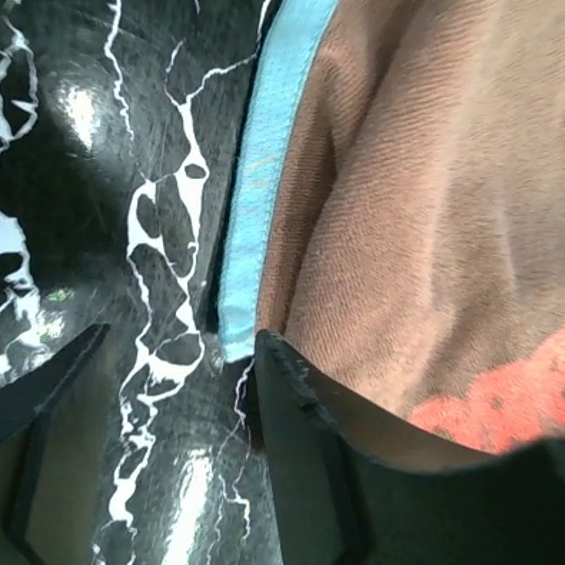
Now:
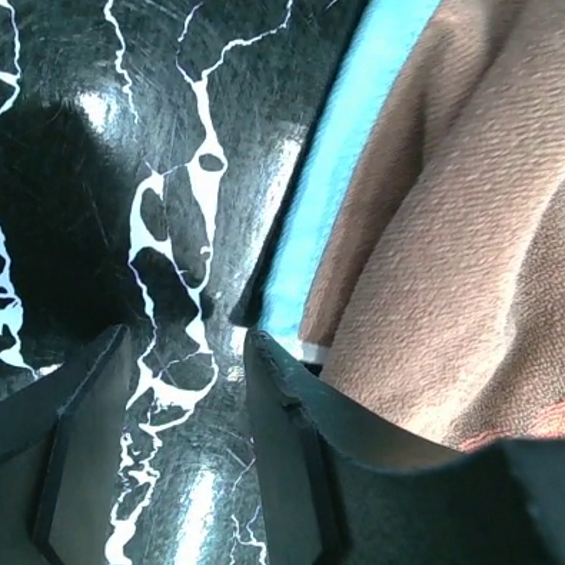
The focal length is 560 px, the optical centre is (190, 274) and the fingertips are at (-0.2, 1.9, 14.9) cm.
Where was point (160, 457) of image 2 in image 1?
[156, 423]
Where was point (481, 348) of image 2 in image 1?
[408, 322]
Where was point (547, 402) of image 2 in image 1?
[482, 369]
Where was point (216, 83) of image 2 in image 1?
[198, 105]
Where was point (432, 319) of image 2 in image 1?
[360, 302]
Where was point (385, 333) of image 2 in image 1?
[324, 319]
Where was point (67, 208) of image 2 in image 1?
[76, 212]
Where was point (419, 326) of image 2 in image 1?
[351, 309]
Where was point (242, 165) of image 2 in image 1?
[221, 172]
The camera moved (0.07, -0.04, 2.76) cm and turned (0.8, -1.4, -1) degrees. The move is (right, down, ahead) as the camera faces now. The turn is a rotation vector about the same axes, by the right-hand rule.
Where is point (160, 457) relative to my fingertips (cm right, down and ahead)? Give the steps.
In image 1: (156, 423)
Lens distortion: small
Corrected for the turn = (156, 423) rotated by (-0.8, 1.4, 1) degrees = (167, 431)
Shift in y = 431 − 457 = -26 px
Pixels from centre = 431 − 274 = 157 px
Depth = (focal length × move down − pixels from centre × move ahead) / shift = (560 × (-0.04) − 157 × 2.76) / (-26) = (-22.4 − 433.32) / (-26) = -455.72 / (-26) = 17.5 cm
Right of the camera = (x − centre x) × depth / focal length = (160 − 190) × 17.5 / 560 = -0.9 cm
Down from the camera = (y − centre y) × depth / focal length = (457 − 274) × 17.5 / 560 = 5.7 cm
From the fingertips = (right, down, depth) − fingertips = (-0.9, 5.7, 17.5) − (-0.2, 1.9, 14.9) = (-0.7, 3.8, 2.6) cm
Between the fingers? no
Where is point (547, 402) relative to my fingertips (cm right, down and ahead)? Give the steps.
In image 1: (482, 369)
Lens distortion: small
Corrected for the turn = (482, 369) rotated by (-0.8, 1.4, 1) degrees = (499, 384)
Shift in x = 499 − 547 = -48 px
Pixels from centre = 499 − 190 = 309 px
Depth = (focal length × move right − pixels from centre × move ahead) / shift = (560 × 0.07 − 309 × 2.76) / (-48) = (39.2 − 852.84) / (-48) = -813.64 / (-48) = 17.0 cm
Right of the camera ≈ 11.0 cm
Down from the camera ≈ 4.0 cm
From the fingertips = (right, down, depth) − fingertips = (11.0, 4.0, 17.0) − (-0.2, 1.9, 14.9) = (11.2, 2.1, 2.1) cm
Between the fingers? no
